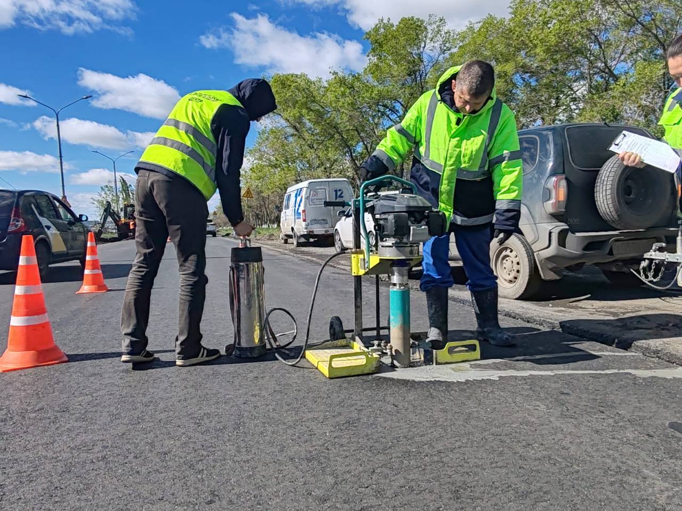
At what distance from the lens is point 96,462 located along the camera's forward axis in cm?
220

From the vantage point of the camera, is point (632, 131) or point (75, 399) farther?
point (632, 131)

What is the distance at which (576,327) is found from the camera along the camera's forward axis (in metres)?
4.38

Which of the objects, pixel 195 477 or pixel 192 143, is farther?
pixel 192 143

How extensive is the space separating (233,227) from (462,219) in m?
1.70

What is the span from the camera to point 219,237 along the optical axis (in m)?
42.7

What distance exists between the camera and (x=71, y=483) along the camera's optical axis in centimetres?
203

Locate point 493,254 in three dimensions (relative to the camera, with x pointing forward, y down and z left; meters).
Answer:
(6.19, -0.01, -1.82)

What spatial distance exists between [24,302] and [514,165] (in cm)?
377

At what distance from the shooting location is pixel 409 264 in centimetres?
336

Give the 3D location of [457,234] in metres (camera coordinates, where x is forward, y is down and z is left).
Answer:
(4.06, -0.16, -0.92)

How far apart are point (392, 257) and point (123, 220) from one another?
36561mm

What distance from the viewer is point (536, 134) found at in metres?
5.64

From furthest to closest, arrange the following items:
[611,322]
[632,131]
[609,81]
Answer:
[609,81] > [632,131] > [611,322]

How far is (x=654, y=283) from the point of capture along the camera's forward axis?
20.7ft

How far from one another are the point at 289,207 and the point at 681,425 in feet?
61.6

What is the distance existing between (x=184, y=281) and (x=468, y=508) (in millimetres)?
2428

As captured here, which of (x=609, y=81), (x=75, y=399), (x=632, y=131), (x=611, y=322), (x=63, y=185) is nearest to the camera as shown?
(x=75, y=399)

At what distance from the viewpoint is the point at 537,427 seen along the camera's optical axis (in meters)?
2.47

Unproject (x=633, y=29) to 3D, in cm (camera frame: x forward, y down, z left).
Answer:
(1950, -851, -1099)

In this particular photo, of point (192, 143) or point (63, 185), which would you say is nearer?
point (192, 143)

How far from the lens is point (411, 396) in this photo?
2.90 metres

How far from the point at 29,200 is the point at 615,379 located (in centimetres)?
998
